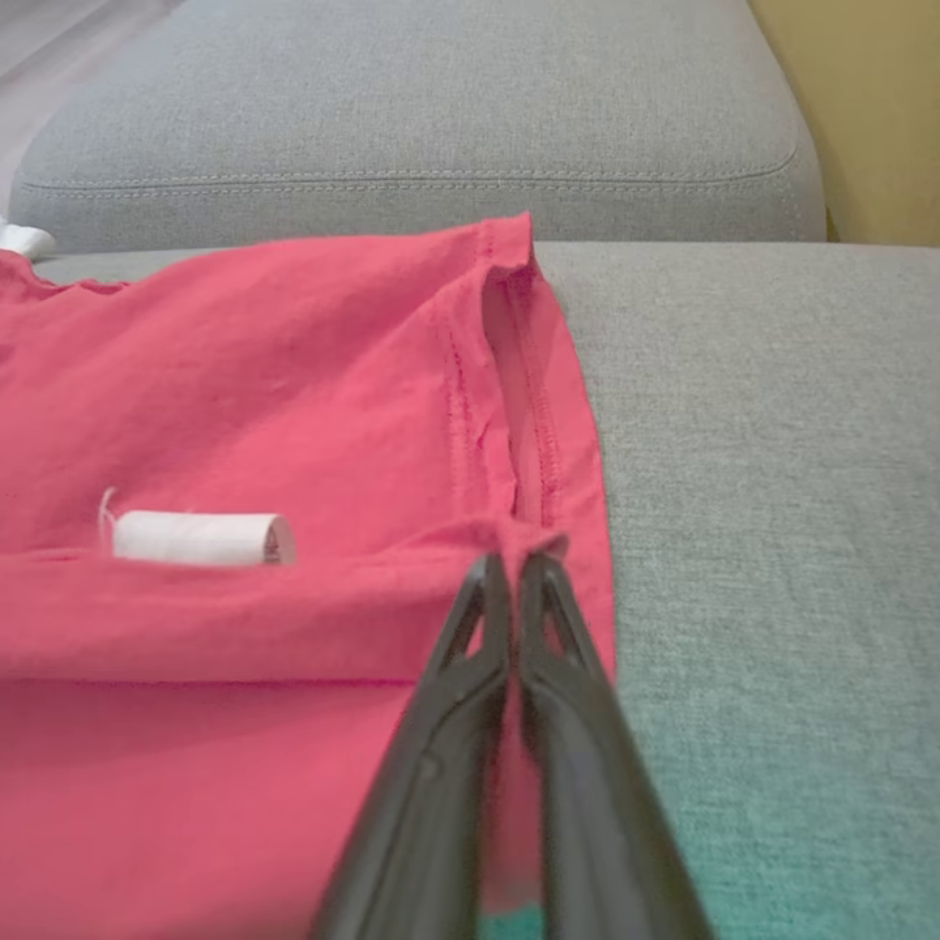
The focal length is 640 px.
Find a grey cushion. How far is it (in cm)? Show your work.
Pixel: (293, 115)
Endpoints: (46, 127), (799, 114)
Span in the image = sqrt((799 - 46)**2 + (127 - 114)**2) = 753 px
Actual span ~ 49.5 cm
Depth = focal length * actual span / span in the image = 640 * 49.5 / 753 = 42.1 cm
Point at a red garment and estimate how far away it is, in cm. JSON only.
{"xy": [43, 778], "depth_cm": 11.5}
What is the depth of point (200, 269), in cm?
19.8
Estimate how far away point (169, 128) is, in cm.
39.4
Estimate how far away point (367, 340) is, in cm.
18.9
